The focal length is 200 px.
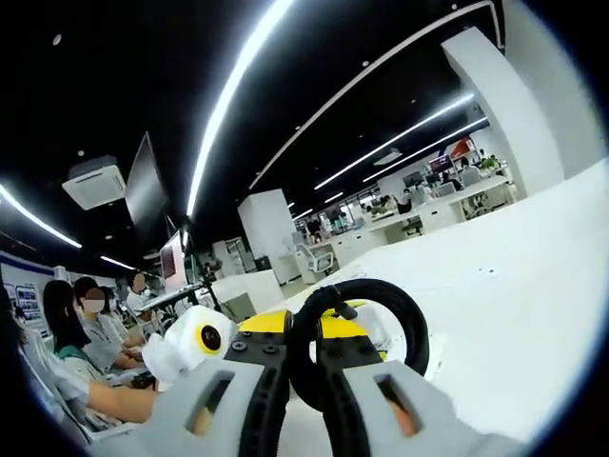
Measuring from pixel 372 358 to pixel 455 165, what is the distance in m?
5.14

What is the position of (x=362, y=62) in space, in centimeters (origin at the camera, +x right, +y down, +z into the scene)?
(73.2, -205.8, 179.4)

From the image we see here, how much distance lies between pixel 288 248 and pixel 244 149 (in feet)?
8.38

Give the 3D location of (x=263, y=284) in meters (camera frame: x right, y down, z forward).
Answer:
(-0.455, 0.642, 2.186)

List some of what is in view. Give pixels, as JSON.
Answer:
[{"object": "broad worktop", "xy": [514, 314]}]

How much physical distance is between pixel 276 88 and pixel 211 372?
105.00 inches

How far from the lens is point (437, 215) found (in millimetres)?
1882

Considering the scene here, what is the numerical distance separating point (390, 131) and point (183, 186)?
15.019 ft

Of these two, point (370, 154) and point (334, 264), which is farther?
point (370, 154)

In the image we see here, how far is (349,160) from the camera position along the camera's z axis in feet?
15.89

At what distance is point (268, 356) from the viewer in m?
0.07

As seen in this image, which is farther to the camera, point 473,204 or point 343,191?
point 343,191

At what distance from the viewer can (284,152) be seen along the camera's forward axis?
3.87 m

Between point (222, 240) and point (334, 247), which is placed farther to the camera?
point (222, 240)

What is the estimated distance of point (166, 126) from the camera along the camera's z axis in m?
1.82

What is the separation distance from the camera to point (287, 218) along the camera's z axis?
17.863 ft

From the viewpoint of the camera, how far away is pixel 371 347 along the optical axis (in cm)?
7.3

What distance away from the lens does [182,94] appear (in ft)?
4.93
